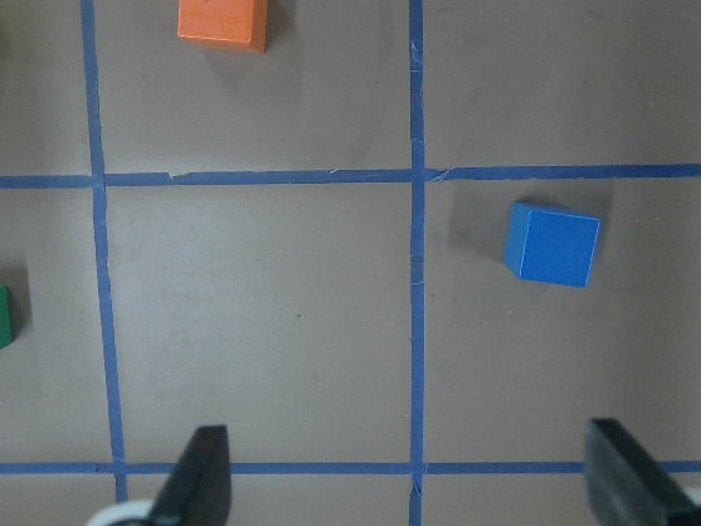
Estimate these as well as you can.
(1) Do we move right or left to line up with the blue block at <551, 242>? Answer in a sentence.
Solution: The side of the gripper that the blue block at <551, 242> is on is the right.
(2) According to the camera on the gripper, do we move up or down to point at the blue block at <551, 242>? Answer in a sentence.
Solution: Judging by the wrist camera, the tool tip reaches alignment with the blue block at <551, 242> by moving up.
